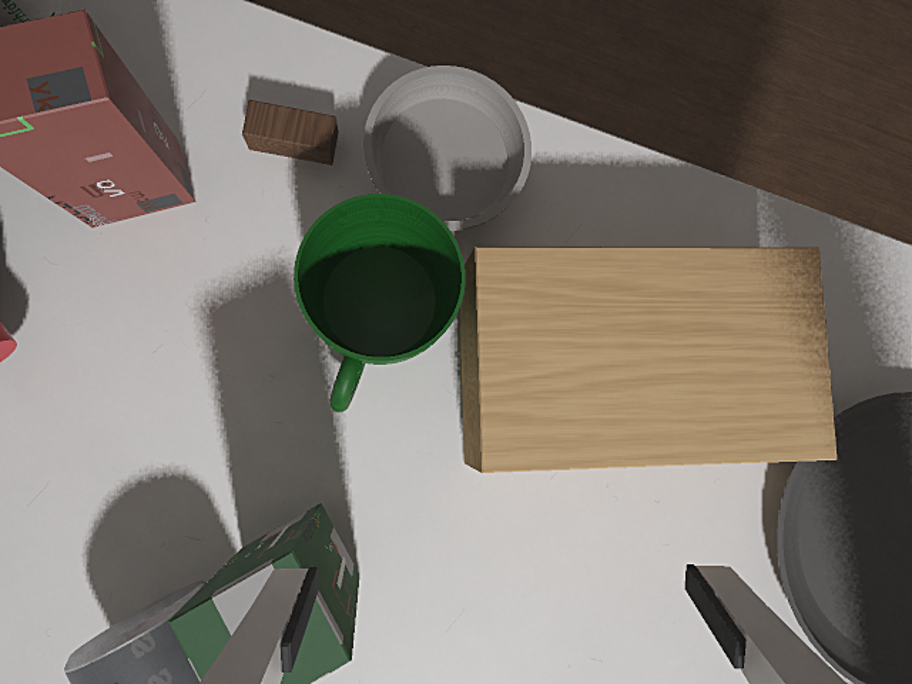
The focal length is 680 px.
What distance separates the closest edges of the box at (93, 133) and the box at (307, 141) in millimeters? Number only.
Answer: 38
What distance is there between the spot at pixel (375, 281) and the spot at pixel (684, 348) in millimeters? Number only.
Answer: 181
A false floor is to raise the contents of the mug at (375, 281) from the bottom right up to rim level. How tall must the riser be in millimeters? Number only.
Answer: 73
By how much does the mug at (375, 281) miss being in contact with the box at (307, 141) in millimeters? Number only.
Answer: 49
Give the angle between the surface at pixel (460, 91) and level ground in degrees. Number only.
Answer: 70
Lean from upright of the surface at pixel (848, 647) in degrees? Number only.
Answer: 67
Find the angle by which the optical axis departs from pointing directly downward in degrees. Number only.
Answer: 9
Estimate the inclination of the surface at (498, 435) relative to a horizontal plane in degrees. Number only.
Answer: 0
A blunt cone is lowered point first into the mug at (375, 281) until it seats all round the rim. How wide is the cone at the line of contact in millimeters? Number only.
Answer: 81
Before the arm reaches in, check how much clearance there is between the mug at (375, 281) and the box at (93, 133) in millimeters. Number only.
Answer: 82
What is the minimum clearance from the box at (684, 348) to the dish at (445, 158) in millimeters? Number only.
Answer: 21
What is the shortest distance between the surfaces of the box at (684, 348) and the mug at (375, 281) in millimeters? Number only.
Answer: 7
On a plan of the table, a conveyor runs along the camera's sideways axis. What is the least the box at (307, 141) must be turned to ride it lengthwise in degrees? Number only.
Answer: 9
